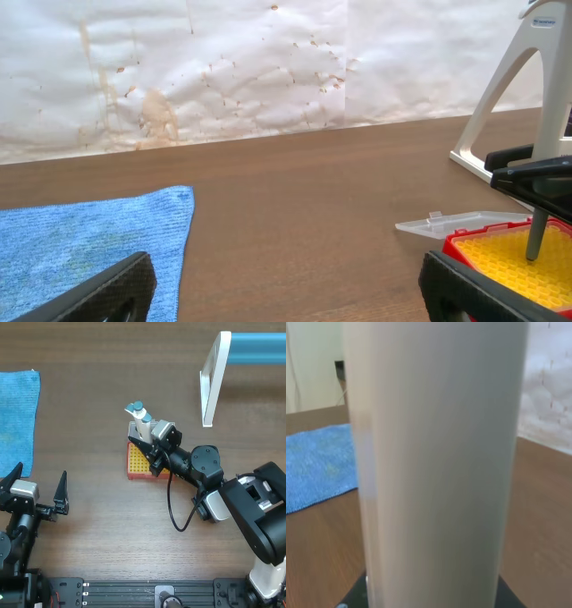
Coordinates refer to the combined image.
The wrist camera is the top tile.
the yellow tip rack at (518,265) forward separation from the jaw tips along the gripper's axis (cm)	11.7
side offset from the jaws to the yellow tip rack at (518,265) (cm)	right 19.1
